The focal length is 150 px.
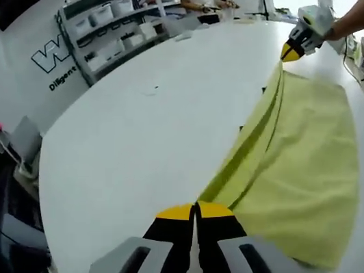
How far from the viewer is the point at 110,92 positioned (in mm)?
491

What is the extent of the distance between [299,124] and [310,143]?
3.9cm

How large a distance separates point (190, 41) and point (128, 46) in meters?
1.686

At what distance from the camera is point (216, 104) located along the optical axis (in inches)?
10.04

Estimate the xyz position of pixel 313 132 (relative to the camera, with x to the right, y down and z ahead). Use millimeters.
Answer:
(198, -6, 152)

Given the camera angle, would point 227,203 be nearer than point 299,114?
Yes

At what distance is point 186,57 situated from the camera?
494mm

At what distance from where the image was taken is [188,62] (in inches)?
17.53

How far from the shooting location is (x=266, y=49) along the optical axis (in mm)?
398

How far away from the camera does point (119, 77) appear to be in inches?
23.16

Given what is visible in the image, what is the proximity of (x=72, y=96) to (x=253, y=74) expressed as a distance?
2.468 meters

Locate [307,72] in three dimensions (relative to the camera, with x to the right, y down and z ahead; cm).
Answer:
(33.5, -17.4, 25.2)

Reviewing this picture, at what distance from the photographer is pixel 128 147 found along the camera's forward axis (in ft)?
0.818

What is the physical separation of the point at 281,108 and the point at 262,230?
0.190 metres

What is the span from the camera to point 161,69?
18.69 inches

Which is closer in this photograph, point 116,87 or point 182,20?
point 116,87

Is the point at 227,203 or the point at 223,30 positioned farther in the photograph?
the point at 223,30

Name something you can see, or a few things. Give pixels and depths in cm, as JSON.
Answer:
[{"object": "round white counter", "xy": [127, 137], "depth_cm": 27.0}, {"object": "pale yellow cloth garment", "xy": [306, 150], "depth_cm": 14.2}]
